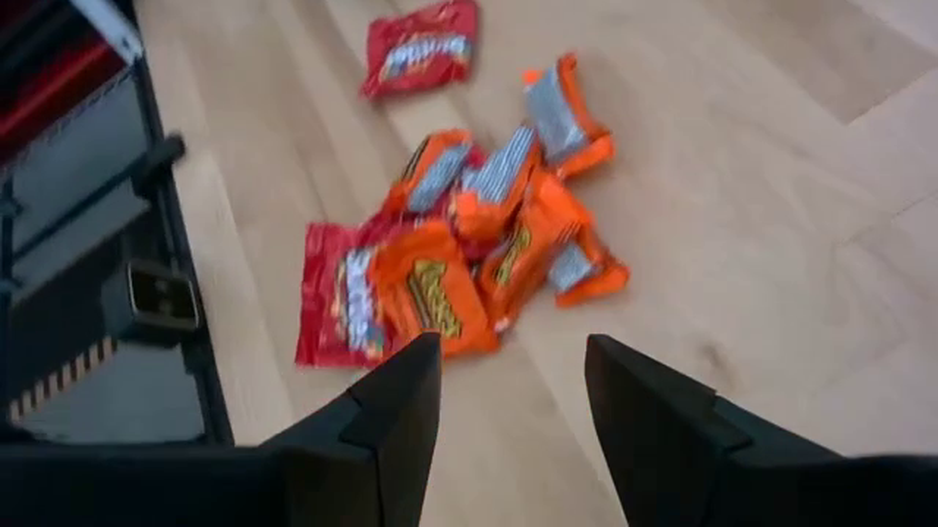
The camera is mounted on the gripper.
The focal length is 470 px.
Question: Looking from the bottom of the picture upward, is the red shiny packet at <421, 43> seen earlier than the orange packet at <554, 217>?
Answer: No

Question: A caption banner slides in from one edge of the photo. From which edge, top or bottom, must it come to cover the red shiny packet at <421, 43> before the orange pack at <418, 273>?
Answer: Top

